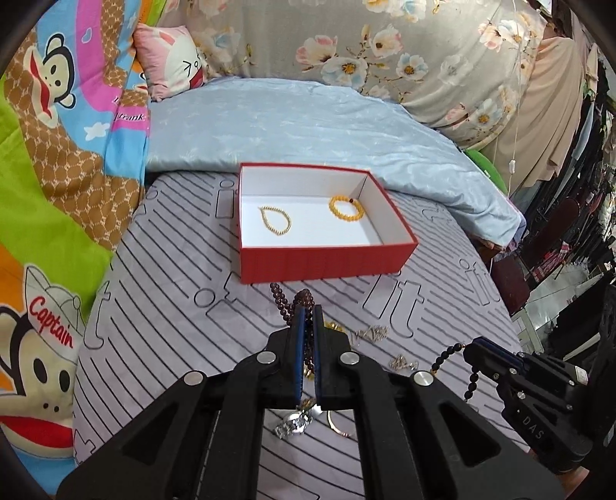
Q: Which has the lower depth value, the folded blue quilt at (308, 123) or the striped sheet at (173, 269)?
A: The striped sheet.
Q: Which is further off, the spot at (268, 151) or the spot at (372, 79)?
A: The spot at (372, 79).
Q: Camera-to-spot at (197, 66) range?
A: About 69.5 centimetres.
